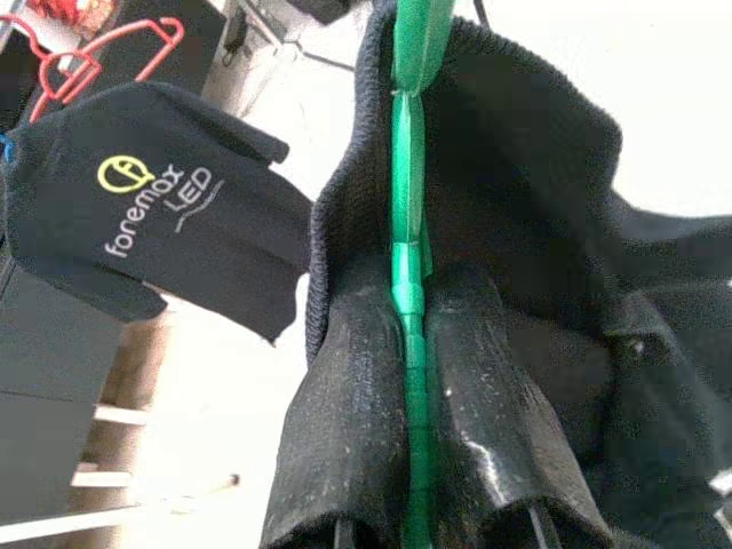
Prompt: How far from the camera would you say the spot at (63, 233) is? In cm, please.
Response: About 71.8 centimetres.

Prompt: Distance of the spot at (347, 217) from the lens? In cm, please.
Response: About 8.5 centimetres.

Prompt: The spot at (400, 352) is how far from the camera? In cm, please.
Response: About 6.7 centimetres.

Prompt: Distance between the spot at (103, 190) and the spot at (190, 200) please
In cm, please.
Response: About 12.9 centimetres.

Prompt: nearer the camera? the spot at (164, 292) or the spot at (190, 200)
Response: The spot at (190, 200).

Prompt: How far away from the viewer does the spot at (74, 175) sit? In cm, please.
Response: About 68.0 centimetres.

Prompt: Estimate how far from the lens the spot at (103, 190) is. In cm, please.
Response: About 70.5 centimetres.

